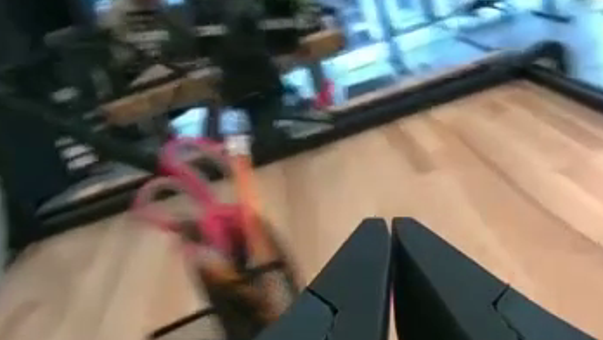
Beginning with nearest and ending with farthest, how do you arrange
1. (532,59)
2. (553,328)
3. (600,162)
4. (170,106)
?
(553,328) → (600,162) → (532,59) → (170,106)

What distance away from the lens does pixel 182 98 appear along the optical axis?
1.742 metres

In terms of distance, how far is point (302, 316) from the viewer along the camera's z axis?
68 millimetres

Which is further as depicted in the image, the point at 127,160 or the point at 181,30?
the point at 127,160

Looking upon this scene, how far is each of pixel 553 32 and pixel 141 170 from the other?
3784 mm

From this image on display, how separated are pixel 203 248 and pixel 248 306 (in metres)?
0.049

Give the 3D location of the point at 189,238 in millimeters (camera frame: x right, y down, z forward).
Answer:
(-74, 46, 388)

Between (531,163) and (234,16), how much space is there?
332mm

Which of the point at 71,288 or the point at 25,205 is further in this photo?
the point at 25,205

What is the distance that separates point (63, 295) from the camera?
0.618 metres

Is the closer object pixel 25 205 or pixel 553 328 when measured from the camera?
pixel 553 328

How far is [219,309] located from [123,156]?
0.470 metres

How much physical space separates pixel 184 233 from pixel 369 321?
1.106 ft

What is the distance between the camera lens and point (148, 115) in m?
1.772

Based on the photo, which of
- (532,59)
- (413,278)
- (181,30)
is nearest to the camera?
(413,278)

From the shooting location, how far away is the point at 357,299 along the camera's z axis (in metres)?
0.072

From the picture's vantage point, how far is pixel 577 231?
41.1cm

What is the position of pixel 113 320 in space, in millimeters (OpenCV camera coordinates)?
(-170, 136, 533)

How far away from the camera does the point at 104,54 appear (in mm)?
2284

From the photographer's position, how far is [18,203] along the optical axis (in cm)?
79.1

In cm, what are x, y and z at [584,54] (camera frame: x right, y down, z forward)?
(172.9, -70.3, 328.8)

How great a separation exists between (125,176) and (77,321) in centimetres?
35.7

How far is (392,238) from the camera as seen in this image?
9.5 cm
